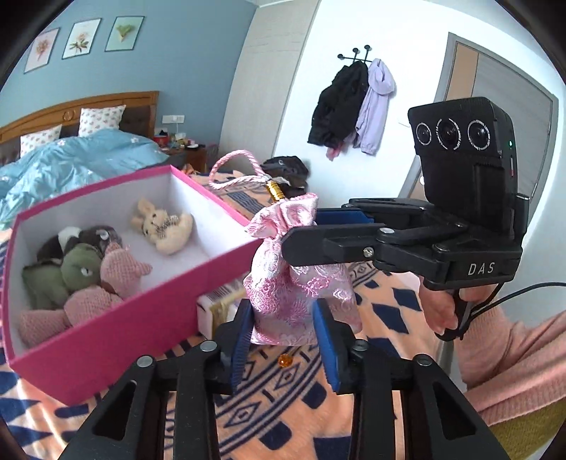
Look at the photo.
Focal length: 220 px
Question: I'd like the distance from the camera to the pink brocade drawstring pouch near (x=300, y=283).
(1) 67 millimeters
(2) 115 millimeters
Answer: 2

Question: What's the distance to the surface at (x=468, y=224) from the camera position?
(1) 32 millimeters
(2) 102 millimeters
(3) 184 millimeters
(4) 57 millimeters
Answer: 2

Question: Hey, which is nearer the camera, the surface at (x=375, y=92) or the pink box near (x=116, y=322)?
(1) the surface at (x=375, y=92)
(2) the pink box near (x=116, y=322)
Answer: 2

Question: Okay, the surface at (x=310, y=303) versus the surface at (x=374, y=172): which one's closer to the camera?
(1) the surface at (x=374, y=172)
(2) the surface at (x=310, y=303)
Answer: 2

